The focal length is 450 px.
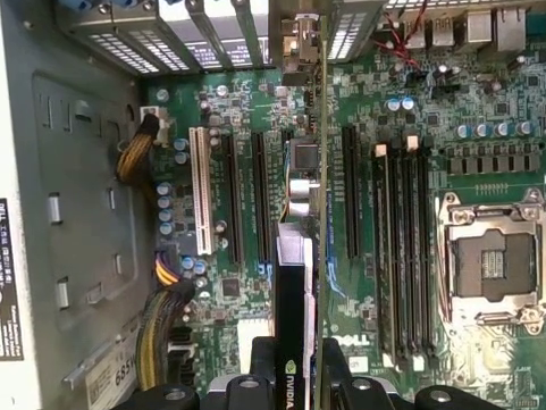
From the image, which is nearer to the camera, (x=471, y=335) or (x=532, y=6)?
(x=532, y=6)

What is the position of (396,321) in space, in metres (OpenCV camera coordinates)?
(0.086, 0.081, 0.311)

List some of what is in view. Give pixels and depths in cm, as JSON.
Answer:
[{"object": "gpu", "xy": [296, 278], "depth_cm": 13.3}, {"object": "CPU socket", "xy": [490, 266], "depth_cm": 30.7}]

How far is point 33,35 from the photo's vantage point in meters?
0.184

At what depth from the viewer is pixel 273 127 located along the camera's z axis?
1.003 feet

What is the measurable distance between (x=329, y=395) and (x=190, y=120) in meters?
0.229

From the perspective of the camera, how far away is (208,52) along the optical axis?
0.262m

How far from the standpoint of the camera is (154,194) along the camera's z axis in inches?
12.12

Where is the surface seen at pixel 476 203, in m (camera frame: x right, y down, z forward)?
(0.137, -0.001, 0.305)

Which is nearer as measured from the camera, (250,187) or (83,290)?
(83,290)

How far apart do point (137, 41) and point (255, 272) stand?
0.166 m

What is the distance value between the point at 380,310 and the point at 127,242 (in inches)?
6.96

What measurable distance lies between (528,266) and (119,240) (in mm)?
270

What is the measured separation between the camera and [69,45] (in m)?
0.214

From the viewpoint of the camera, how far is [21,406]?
17.7cm

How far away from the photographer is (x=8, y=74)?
0.167 meters

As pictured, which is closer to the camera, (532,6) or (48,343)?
(48,343)

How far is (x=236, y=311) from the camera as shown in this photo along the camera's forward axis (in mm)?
317
